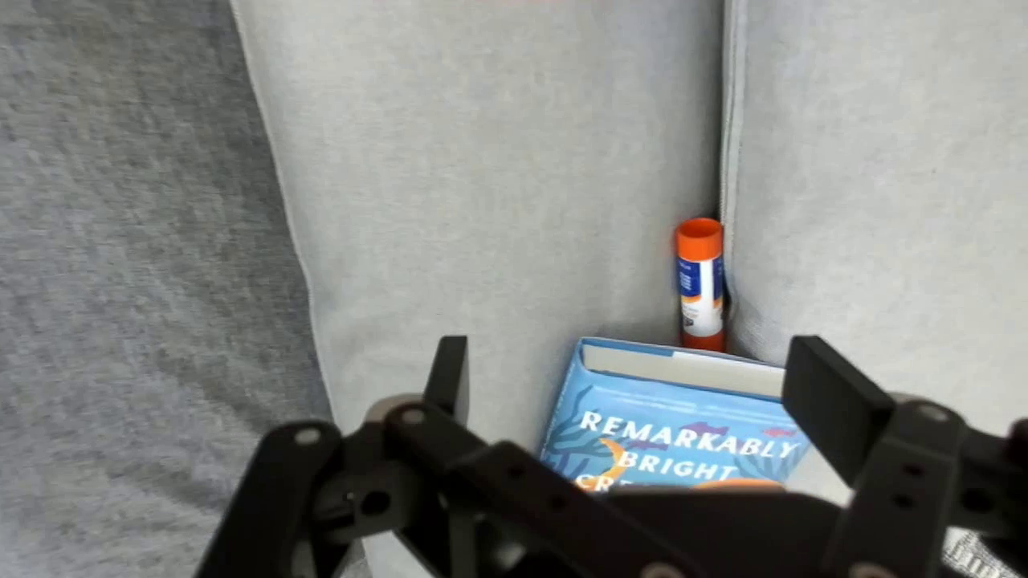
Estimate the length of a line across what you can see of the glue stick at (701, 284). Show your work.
Actual span ≈ 2.8 cm
Edge pixels: (679, 285), (723, 284)
Span in the image = sqrt((723 - 679)^2 + (285 - 284)^2) = 44 px
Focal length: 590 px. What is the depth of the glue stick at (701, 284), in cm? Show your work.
Distance from the camera = focal length * actual span / span in the image = 590 * 2.8 / 44 = 37.5 cm
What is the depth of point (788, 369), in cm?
15.9
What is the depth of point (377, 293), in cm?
34.7
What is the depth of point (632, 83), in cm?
31.9
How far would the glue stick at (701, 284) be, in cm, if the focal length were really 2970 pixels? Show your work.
Distance from the camera = focal length * actual span / span in the image = 2970 * 2.8 / 44 = 189.0 cm
